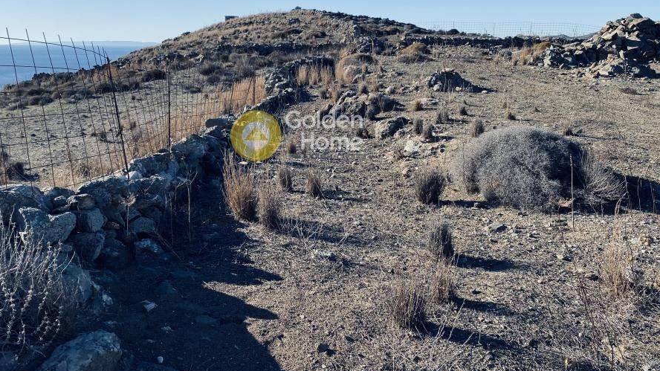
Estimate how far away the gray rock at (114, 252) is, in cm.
434.0
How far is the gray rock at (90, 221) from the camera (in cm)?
431.6
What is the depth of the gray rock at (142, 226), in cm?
487.1
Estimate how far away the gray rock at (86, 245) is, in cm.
416.8
